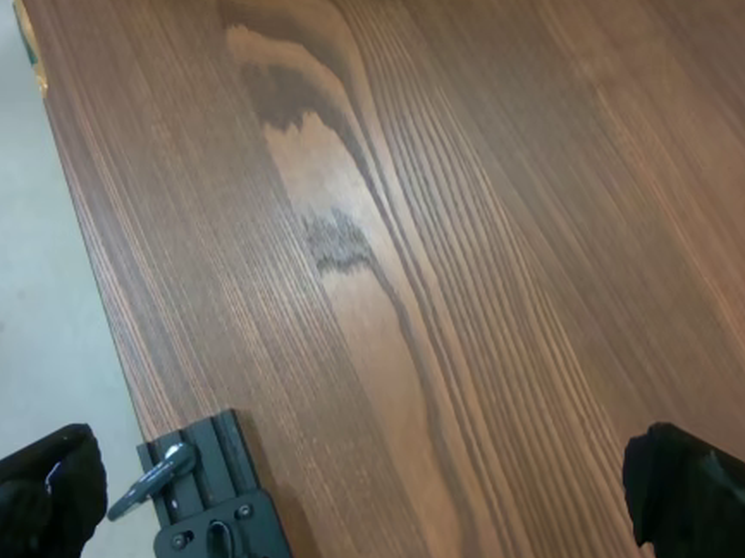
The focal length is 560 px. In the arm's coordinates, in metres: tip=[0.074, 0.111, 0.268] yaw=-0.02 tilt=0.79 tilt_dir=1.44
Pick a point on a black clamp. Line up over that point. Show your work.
Black clamp: pixel (221, 531)
Where the gripper would land: (323, 447)
Gap right in the picture ~ -0.058 m
Gap up in the picture ~ -0.046 m
Picture right, in the arm's axes = (cos(yaw), sin(yaw)) = (cos(-0.02), sin(-0.02)) = (1.000, -0.020)
Picture up, in the arm's axes = (-sin(yaw), cos(yaw)) = (0.020, 1.000)
Move = gap right * picture right + gap up * picture up = -0.058 * (1.000, -0.020) + (-0.046) * (0.020, 1.000) = (-0.059, -0.045) m
New position = tip + move = (0.074, 0.111) + (-0.059, -0.045) = (0.015, 0.066) m
Distance to move = sqrt((-0.059)**2 + (-0.045)**2) = 0.074 m
Already lined up (within 0.02 m)? 0.074 >= 0.02, so no
